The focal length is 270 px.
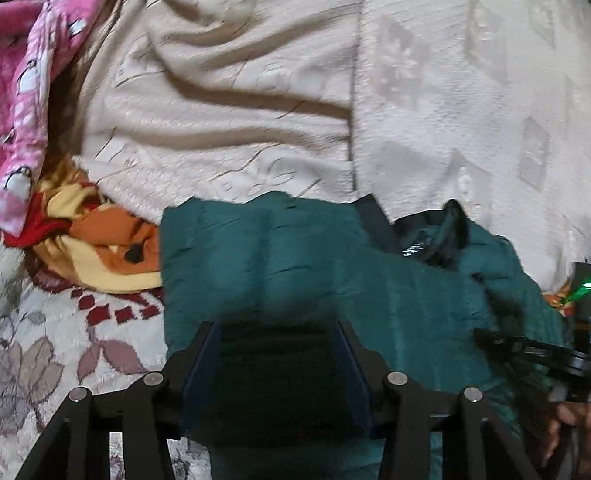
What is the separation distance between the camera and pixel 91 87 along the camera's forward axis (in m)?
0.285

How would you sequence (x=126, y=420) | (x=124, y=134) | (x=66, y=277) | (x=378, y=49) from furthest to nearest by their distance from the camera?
1. (x=124, y=134)
2. (x=378, y=49)
3. (x=66, y=277)
4. (x=126, y=420)

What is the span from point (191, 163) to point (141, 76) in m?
0.169

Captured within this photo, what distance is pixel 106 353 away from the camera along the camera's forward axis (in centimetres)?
18.4

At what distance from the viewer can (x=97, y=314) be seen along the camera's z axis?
0.710ft

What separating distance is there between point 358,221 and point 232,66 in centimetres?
26.1

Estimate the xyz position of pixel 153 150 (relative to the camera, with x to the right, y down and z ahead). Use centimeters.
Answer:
(-19.6, -12.9, 32.4)

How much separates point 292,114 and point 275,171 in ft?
0.294

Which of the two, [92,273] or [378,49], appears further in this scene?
[378,49]

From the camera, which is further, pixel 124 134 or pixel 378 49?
pixel 124 134

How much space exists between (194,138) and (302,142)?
14.0 centimetres

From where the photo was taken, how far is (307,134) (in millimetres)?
322

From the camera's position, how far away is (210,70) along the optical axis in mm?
291

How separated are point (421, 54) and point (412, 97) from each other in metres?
0.079

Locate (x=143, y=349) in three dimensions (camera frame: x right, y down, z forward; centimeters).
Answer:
(-13.8, 9.9, 20.1)

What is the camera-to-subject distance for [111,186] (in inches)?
10.50

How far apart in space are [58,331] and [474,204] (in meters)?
0.564

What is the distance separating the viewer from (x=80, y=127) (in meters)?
0.303

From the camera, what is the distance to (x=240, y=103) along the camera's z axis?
341 millimetres

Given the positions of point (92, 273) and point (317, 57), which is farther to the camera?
point (317, 57)

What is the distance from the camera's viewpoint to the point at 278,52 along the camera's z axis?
0.983 feet

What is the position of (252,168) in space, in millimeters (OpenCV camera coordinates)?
(-54, -92, 334)

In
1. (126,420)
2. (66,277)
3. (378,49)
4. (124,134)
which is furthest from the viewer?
(124,134)
